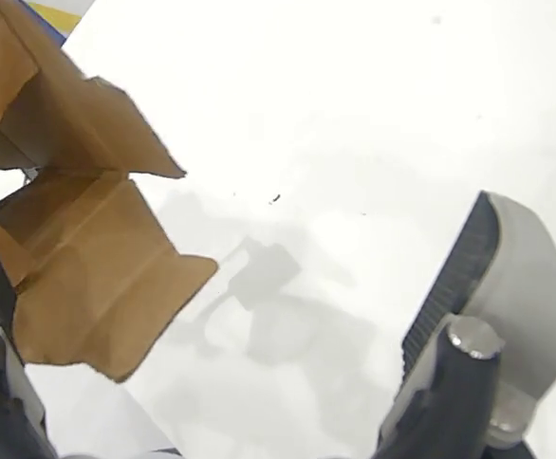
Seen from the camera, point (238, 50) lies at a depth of nineteen inches.
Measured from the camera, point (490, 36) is fifteen inches away.
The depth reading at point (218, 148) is eighteen inches.
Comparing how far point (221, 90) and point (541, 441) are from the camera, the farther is point (221, 90).
